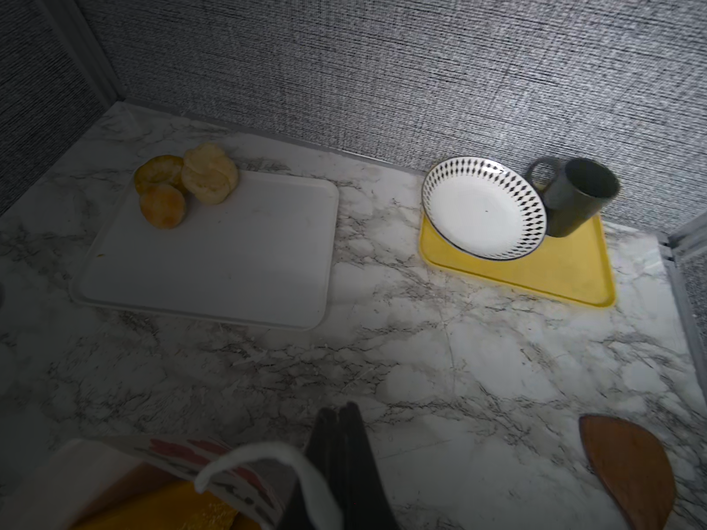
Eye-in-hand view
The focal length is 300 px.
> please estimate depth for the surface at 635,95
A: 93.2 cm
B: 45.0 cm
B
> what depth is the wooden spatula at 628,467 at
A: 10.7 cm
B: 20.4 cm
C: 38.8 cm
C
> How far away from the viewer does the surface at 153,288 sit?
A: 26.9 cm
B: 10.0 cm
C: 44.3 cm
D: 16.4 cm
C
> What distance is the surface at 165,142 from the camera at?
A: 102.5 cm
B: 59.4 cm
B
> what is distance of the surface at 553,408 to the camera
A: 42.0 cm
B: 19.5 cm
A
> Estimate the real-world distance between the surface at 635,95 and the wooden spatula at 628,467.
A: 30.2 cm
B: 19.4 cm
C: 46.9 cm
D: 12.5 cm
C
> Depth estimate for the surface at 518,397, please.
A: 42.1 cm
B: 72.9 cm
A
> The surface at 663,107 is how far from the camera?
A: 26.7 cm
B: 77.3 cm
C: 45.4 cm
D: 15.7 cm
C
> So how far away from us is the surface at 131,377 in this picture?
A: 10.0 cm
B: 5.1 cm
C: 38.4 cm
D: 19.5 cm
C
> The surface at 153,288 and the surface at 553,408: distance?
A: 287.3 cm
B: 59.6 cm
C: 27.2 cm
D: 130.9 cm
B
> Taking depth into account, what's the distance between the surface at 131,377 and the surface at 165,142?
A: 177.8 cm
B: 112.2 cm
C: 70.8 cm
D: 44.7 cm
D
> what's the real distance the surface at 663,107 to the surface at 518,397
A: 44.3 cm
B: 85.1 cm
A
